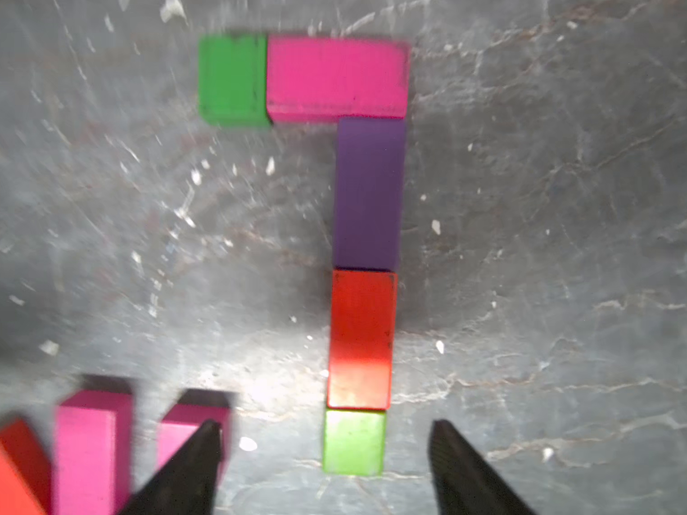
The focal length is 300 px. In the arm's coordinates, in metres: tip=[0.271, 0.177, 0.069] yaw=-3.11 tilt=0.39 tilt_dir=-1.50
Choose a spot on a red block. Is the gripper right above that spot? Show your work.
Red block: at (362, 290)
Where the gripper would land: (333, 370)
Error right in the image ≈ 0.013 m
Error up in the image ≈ 0.036 m
Image right, in the arm's axes = (cos(yaw), sin(yaw)) = (cos(-3.11), sin(-3.11)) = (-1.000, -0.032)
Image up, in the arm's axes = (-sin(yaw), cos(yaw)) = (0.032, -1.000)
Move = error right × image right + error up × image up = 0.013 × (-1.000, -0.032) + 0.036 × (0.032, -1.000) = (-0.012, -0.036) m
Goal = tip + move = (0.271, 0.177) + (-0.012, -0.036) = (0.259, 0.141) m
Length of the move = √((-0.012)² + (-0.036)²) = 0.038 m
Lined up (within 0.02 m)? 0.038 ≥ 0.02, so no
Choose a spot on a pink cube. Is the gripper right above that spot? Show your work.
Pink cube: at (332, 78)
Where the gripper would land: (333, 370)
Error right in the image ≈ -0.001 m
Error up in the image ≈ 0.120 m
Image right, in the arm's axes = (cos(yaw), sin(yaw)) = (cos(-3.11), sin(-3.11)) = (-1.000, -0.032)
Image up, in the arm's axes = (-sin(yaw), cos(yaw)) = (0.032, -1.000)
Move = error right × image right + error up × image up = -0.001 × (-1.000, -0.032) + 0.120 × (0.032, -1.000) = (0.005, -0.120) m
Goal = tip + move = (0.271, 0.177) + (0.005, -0.120) = (0.276, 0.057) m
Length of the move = √(0.005² + (-0.120)²) = 0.120 m
Lined up (within 0.02 m)? 0.120 ≥ 0.02, so no
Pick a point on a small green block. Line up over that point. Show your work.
Small green block: at (233, 58)
Where the gripper would land: (333, 370)
Error right in the image ≈ -0.043 m
Error up in the image ≈ 0.127 m
Image right, in the arm's axes = (cos(yaw), sin(yaw)) = (cos(-3.11), sin(-3.11)) = (-1.000, -0.032)
Image up, in the arm's axes = (-sin(yaw), cos(yaw)) = (0.032, -1.000)
Move = error right × image right + error up × image up = -0.043 × (-1.000, -0.032) + 0.127 × (0.032, -1.000) = (0.047, -0.126) m
Goal = tip + move = (0.271, 0.177) + (0.047, -0.126) = (0.318, 0.051) m
Length of the move = √(0.047² + (-0.126)²) = 0.134 m
Lined up to begin with (within 0.02 m)? 0.134 ≥ 0.02, so no
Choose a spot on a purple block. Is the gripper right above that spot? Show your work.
Purple block: at (371, 140)
Where the gripper would land: (333, 370)
Error right in the image ≈ 0.016 m
Error up in the image ≈ 0.097 m
Image right, in the arm's axes = (cos(yaw), sin(yaw)) = (cos(-3.11), sin(-3.11)) = (-1.000, -0.032)
Image up, in the arm's axes = (-sin(yaw), cos(yaw)) = (0.032, -1.000)
Move = error right × image right + error up × image up = 0.016 × (-1.000, -0.032) + 0.097 × (0.032, -1.000) = (-0.013, -0.098) m
Goal = tip + move = (0.271, 0.177) + (-0.013, -0.098) = (0.258, 0.079) m
Length of the move = √((-0.013)² + (-0.098)²) = 0.099 m
Lined up (within 0.02 m)? 0.099 ≥ 0.02, so no
